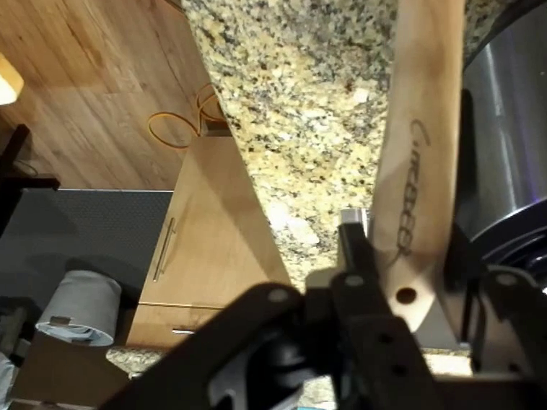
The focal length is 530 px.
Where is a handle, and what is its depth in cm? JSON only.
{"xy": [416, 177], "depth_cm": 14.4}
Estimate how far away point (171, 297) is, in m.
1.461
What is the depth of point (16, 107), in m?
1.964
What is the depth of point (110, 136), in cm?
203.4
